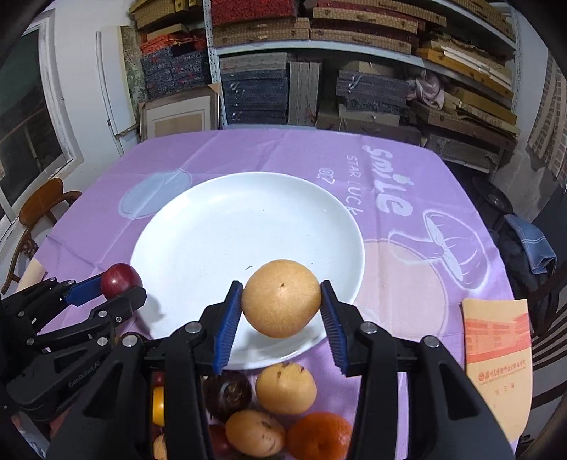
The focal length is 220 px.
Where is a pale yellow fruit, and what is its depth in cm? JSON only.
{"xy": [282, 294], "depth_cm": 10.3}
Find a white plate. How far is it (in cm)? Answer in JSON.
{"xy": [225, 227], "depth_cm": 27.7}
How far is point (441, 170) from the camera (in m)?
0.396
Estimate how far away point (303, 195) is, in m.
0.284
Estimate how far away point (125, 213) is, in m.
0.328
